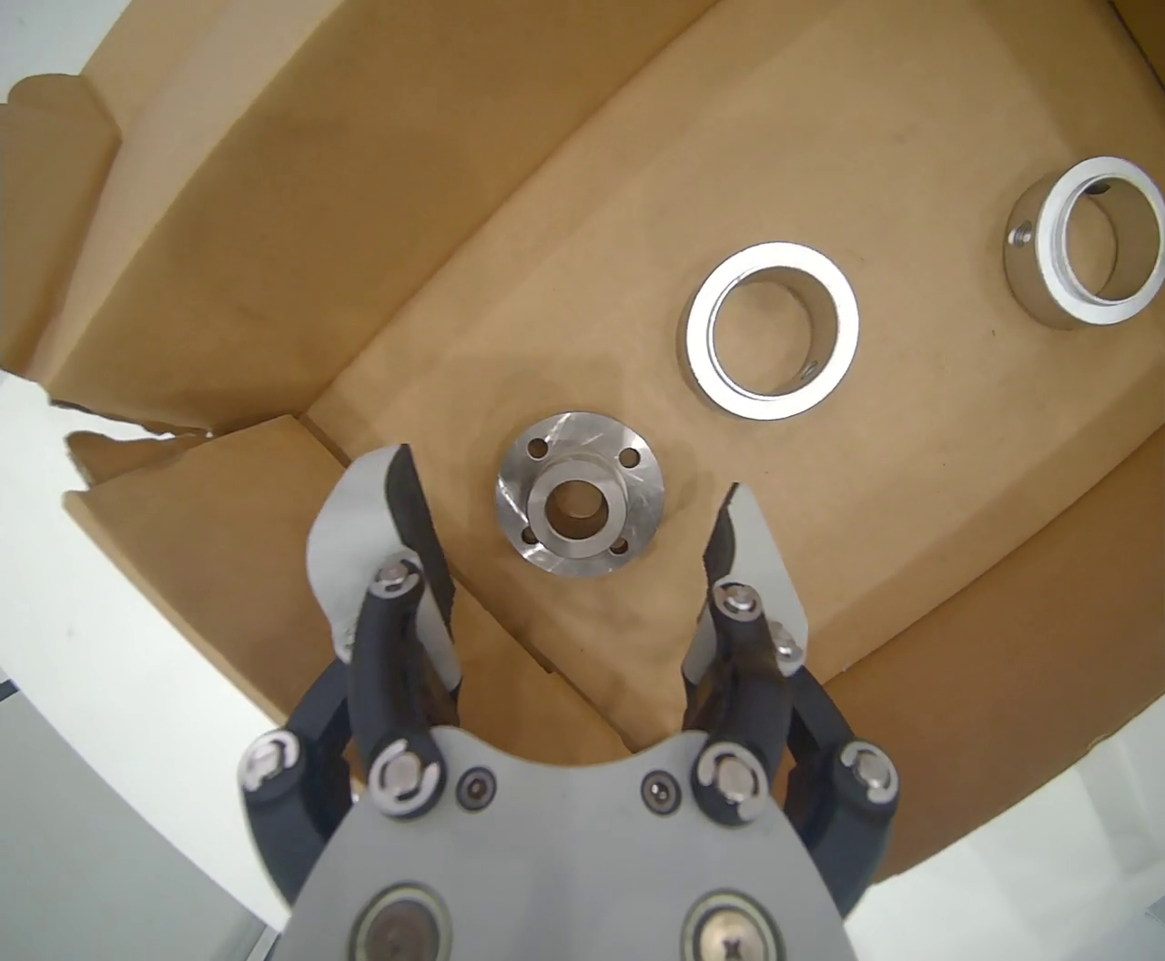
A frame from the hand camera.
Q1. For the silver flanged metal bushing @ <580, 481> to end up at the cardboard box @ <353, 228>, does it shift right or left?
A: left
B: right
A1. A

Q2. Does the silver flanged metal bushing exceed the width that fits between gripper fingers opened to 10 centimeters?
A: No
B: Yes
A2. A

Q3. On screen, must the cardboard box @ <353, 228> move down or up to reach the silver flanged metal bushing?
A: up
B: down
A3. B

